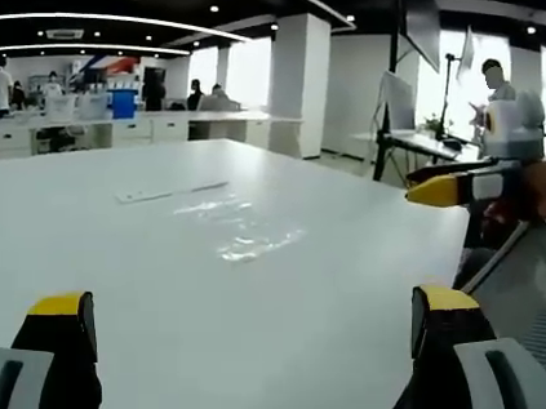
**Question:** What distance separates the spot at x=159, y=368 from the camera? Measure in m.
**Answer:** 0.205 m.

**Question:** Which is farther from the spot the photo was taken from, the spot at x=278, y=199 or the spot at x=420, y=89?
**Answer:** The spot at x=420, y=89.

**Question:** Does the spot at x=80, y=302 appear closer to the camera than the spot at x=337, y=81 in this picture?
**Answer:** Yes.

